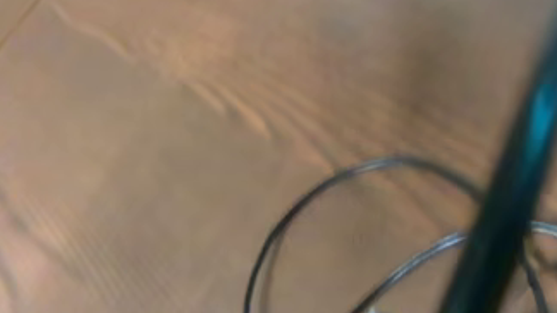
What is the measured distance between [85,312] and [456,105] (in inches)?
13.14

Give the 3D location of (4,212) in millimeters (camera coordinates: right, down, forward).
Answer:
(-274, 57, 596)

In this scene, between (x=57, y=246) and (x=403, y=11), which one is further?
(x=57, y=246)

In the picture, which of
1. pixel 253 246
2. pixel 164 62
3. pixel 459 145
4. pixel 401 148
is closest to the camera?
pixel 459 145

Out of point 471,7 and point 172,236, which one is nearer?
point 471,7

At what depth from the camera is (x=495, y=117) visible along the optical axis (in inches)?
13.63

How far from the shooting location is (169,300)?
1.392ft

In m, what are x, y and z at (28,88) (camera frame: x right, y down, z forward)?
(-0.289, -0.079, 0.691)

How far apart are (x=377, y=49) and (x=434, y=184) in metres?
0.130

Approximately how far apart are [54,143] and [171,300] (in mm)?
264

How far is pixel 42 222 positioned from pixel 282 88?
27.2 cm

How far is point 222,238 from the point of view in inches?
16.68

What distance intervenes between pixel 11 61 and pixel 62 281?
1.216 ft

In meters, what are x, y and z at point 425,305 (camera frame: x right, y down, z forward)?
(0.086, 0.087, 0.316)

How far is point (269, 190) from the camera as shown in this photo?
0.421m

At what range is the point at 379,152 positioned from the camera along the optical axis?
383 mm

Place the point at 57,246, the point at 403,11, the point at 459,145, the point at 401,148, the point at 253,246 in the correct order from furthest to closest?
1. the point at 57,246
2. the point at 403,11
3. the point at 253,246
4. the point at 401,148
5. the point at 459,145

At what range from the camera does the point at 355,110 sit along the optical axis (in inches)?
16.21

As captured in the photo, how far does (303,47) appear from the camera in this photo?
0.473 m

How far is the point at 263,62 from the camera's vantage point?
49.1 centimetres

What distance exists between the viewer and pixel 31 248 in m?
0.544

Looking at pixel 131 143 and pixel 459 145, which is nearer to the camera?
pixel 459 145

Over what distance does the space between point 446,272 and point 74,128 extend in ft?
1.395
